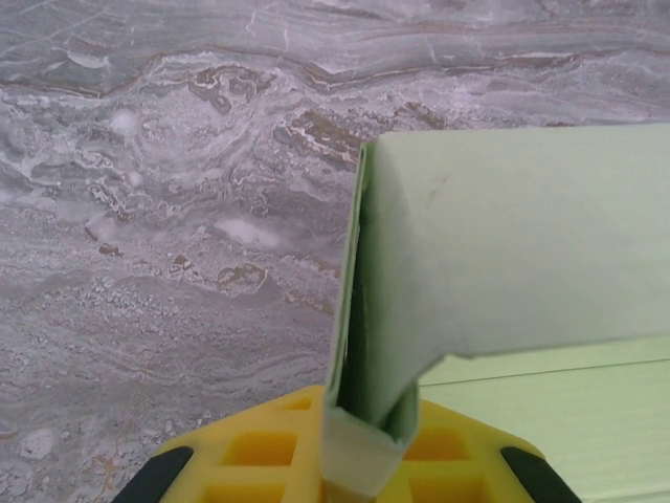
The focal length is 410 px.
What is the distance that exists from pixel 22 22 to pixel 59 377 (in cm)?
27.1

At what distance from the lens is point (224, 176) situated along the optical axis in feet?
0.722

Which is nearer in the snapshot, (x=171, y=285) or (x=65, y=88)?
(x=171, y=285)

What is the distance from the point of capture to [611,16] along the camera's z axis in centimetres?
35.1

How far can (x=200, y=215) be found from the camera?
0.205 metres

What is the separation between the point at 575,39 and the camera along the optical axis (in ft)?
1.067

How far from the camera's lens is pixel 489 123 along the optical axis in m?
0.260

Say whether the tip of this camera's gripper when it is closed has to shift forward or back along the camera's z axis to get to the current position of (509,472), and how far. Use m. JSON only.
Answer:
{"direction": "back", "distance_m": 0.036}

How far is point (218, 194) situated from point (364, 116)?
0.104m

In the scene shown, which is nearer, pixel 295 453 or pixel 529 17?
pixel 295 453

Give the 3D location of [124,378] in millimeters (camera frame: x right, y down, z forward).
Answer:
(-85, 49, 159)

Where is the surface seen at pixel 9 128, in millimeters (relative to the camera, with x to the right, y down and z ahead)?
(-186, -70, 229)

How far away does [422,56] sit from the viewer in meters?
0.296

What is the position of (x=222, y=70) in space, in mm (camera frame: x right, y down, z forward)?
(-78, -120, 271)

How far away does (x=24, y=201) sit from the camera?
0.202 meters

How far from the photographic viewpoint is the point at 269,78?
0.270 meters

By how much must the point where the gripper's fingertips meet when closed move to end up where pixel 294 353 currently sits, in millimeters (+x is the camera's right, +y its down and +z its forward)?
(-20, 7, 77)

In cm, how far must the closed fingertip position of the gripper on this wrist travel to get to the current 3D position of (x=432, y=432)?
2.8

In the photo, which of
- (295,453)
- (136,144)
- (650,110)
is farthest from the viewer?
(650,110)

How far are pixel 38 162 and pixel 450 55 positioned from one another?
10.79 inches

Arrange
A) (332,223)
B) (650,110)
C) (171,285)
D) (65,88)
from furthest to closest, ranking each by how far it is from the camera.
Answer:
(650,110) > (65,88) > (332,223) > (171,285)

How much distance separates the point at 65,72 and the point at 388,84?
0.684ft

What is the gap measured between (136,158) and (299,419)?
0.656ft

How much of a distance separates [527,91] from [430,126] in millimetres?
84

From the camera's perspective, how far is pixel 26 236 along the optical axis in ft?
0.629

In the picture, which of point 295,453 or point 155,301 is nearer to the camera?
point 295,453

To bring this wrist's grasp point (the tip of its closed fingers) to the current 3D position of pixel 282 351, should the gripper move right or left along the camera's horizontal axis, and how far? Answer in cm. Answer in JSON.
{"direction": "left", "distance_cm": 2.5}
